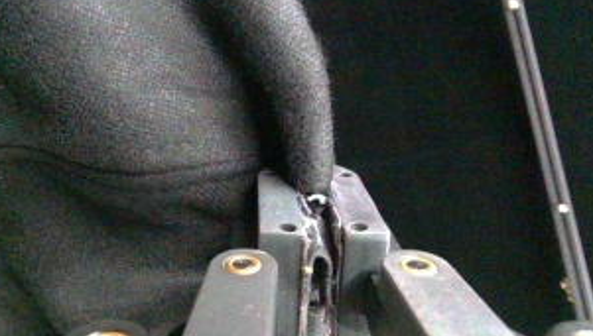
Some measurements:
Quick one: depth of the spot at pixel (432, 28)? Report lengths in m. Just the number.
1.25
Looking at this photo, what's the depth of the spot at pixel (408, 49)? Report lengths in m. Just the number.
1.29
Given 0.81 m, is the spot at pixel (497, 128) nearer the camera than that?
No
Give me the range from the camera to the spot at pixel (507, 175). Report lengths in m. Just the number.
1.18
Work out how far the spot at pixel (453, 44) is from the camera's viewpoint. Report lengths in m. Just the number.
1.23
